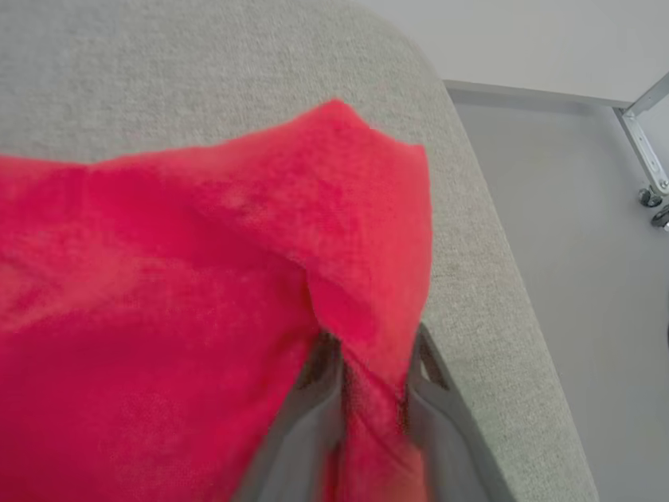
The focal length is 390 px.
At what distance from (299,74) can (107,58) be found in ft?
0.300

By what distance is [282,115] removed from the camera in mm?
205

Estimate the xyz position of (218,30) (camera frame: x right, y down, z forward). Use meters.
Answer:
(-0.064, -0.122, 0.226)

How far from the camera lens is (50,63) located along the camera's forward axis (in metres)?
0.185

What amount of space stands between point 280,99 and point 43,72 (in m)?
0.104

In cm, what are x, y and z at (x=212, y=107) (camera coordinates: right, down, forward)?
(-5.9, -7.0, 19.8)

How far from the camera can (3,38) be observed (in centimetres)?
18.5

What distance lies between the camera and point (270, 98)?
0.689 ft

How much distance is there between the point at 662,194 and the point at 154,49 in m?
0.834

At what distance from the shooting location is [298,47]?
8.92 inches

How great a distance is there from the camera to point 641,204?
0.694m

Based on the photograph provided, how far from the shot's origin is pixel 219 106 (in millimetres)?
200

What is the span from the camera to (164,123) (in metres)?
0.185

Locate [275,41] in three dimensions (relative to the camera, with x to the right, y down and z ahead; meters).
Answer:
(-0.033, -0.119, 0.230)

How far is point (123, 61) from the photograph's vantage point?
7.74 inches
